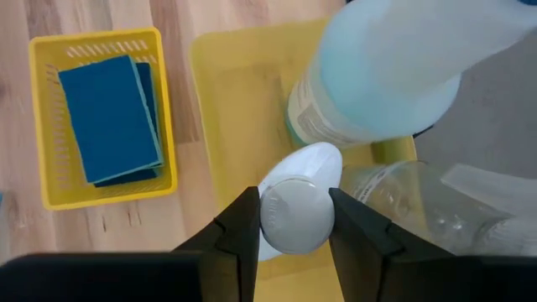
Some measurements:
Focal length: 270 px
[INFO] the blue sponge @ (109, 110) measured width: 68 millimeters
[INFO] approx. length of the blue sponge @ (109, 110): 106 millimeters
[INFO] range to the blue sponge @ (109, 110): 246 millimeters
